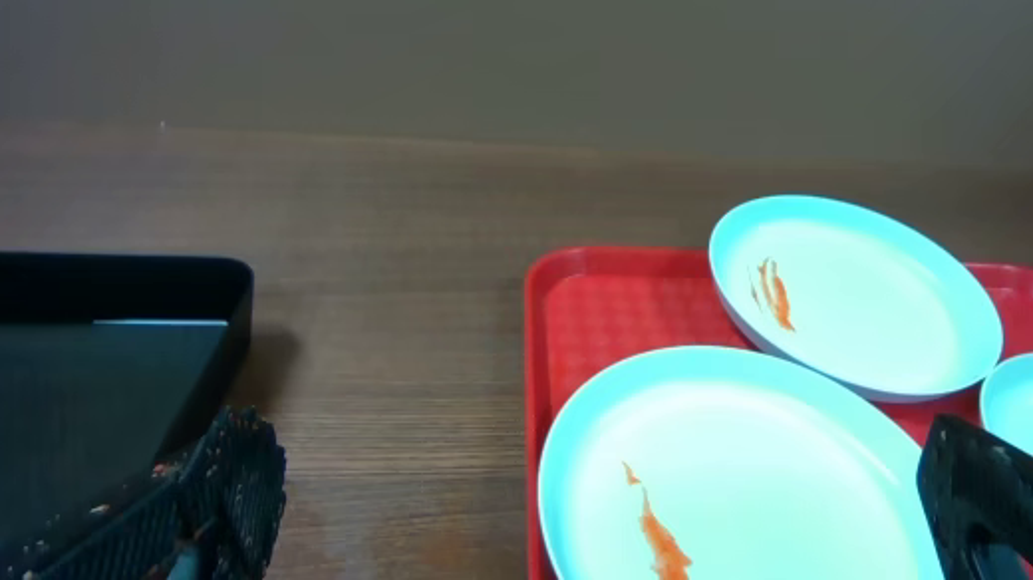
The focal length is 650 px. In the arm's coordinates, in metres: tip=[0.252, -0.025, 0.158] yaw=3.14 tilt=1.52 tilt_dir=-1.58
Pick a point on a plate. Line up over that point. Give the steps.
Plate: pixel (853, 300)
Going straight down, the gripper lands: below the image
Error right in the image ≈ 0.189 m
Error up in the image ≈ 0.285 m
Image right, in the arm's axes = (cos(yaw), sin(yaw)) = (cos(3.14), sin(3.14)) = (-1.000, 0.002)
Image up, in the arm's axes = (-sin(yaw), cos(yaw)) = (-0.002, -1.000)
Move = error right · image right + error up · image up = 0.189 · (-1.000, 0.002) + 0.285 · (-0.002, -1.000) = (-0.190, -0.285) m
Goal = tip + move = (0.252, -0.025) + (-0.190, -0.285) = (0.062, -0.310) m
Distance to move = √((-0.190)² + (-0.285)²) = 0.343 m
Already lined up (within 0.02 m)? 0.343 ≥ 0.02, so no
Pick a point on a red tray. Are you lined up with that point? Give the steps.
Red tray: pixel (620, 300)
Going straight down, the gripper lands: below the image
Error right in the image ≈ 0.032 m
Error up in the image ≈ 0.267 m
Image right, in the arm's axes = (cos(yaw), sin(yaw)) = (cos(3.14), sin(3.14)) = (-1.000, 0.002)
Image up, in the arm's axes = (-sin(yaw), cos(yaw)) = (-0.002, -1.000)
Move = error right · image right + error up · image up = 0.032 · (-1.000, 0.002) + 0.267 · (-0.002, -1.000) = (-0.033, -0.267) m
Goal = tip + move = (0.252, -0.025) + (-0.033, -0.267) = (0.219, -0.292) m
Distance to move = √((-0.033)² + (-0.267)²) = 0.269 m
Lined up (within 0.02 m)? 0.269 ≥ 0.02, so no
